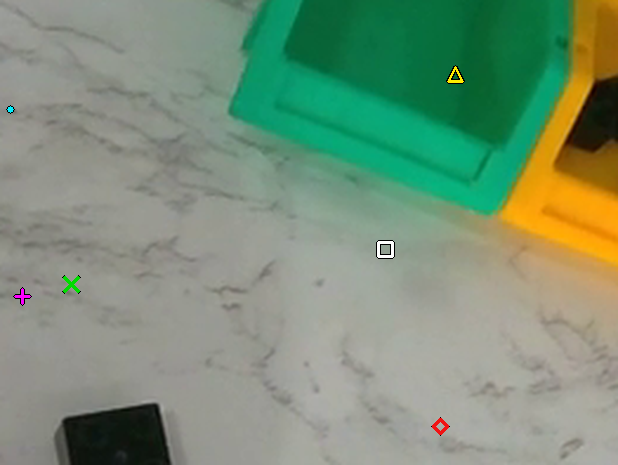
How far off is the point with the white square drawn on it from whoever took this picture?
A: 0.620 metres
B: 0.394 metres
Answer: B
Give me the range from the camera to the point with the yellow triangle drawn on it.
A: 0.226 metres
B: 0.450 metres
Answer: B
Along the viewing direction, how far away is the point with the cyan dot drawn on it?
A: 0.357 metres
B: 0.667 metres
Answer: A
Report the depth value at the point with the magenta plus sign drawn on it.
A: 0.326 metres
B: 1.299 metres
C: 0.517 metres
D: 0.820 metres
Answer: A
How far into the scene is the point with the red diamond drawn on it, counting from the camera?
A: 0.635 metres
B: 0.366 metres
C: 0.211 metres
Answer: B
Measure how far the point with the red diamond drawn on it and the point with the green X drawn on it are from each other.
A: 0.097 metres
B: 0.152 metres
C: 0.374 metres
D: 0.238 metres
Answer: B
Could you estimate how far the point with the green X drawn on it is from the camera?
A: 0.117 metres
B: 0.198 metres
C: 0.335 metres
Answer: C
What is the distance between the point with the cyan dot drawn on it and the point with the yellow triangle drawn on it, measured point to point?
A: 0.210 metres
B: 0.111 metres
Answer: A
